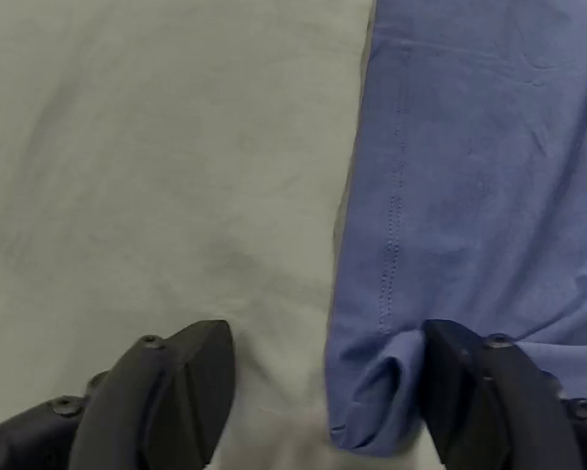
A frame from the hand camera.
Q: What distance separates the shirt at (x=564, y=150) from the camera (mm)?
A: 126
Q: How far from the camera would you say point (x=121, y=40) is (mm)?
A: 170
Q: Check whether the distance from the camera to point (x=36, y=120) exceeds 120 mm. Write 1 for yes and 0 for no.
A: 1
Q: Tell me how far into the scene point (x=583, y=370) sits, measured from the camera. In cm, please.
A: 12
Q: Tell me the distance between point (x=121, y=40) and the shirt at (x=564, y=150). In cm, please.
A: 25
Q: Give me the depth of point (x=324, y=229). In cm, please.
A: 13
